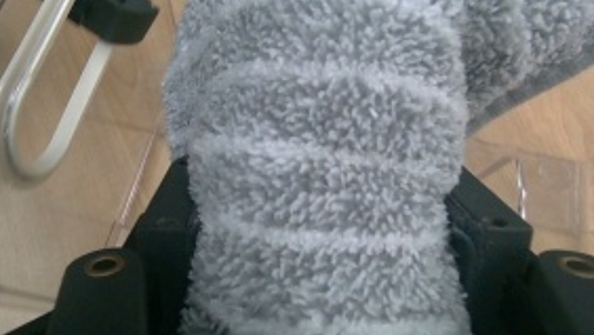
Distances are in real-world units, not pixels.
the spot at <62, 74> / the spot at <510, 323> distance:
0.262 meters
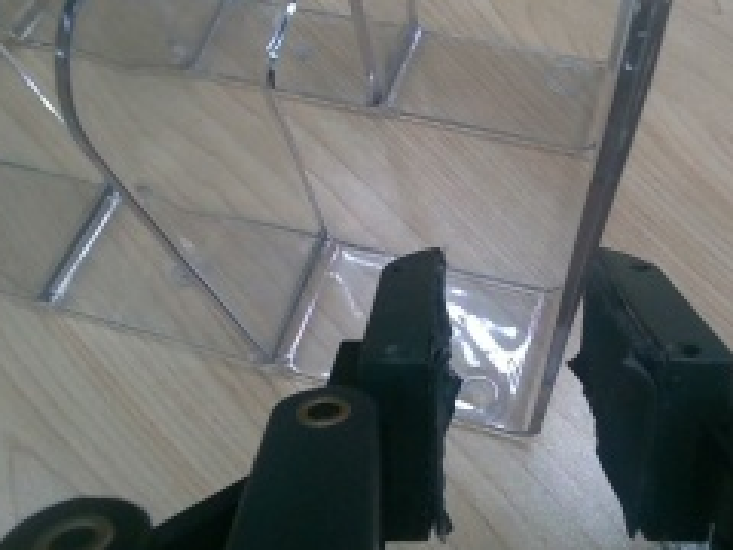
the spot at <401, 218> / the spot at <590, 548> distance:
0.115 meters
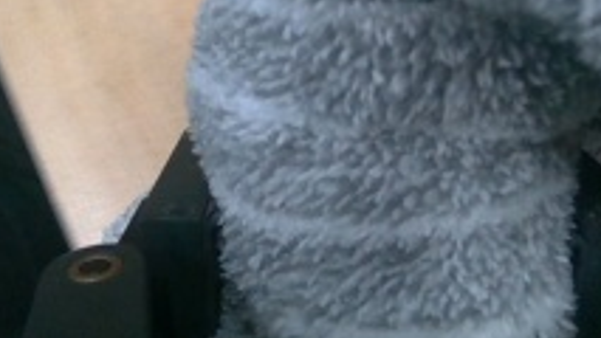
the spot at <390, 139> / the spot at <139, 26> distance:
0.110 meters
